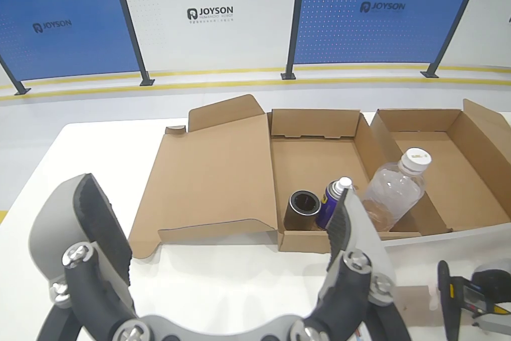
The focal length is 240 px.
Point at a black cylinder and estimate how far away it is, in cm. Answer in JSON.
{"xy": [304, 204], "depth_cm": 40.6}
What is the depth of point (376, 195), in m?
0.35
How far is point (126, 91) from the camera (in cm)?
242.7
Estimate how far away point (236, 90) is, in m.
2.30
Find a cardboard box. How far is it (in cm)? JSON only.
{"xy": [484, 175], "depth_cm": 47.4}
